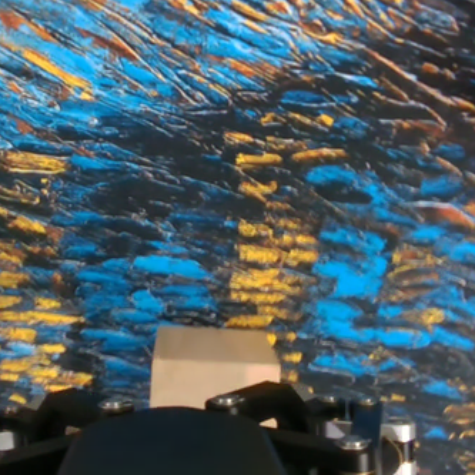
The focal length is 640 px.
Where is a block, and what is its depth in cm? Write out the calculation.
Pixel: (211, 361)
Edge pixels: (152, 365), (279, 370)
Size in the image = √((279 - 152)² + (370 - 365)²) = 127 px
Actual size ≈ 5.7 cm
Depth = focal length × actual size / size in the image = 640 × 5.7 / 127 = 28.7 cm
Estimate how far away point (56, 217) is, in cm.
34.3
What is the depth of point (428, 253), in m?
0.340
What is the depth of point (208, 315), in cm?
34.6
